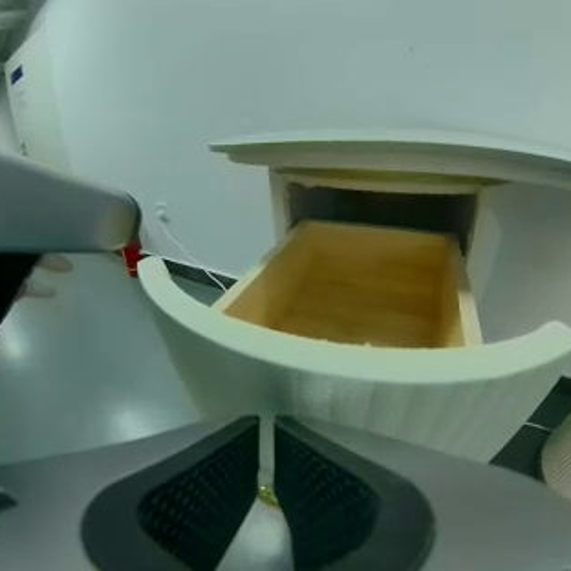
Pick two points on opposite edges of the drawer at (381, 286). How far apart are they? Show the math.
Actual size ≈ 22.5 cm
Endpoints: (245, 274), (471, 295)
Apparent size = √((471 − 245)² + (295 − 274)²) = 227 px
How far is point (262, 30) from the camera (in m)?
0.700
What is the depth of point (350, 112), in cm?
70.7
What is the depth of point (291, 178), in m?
0.366
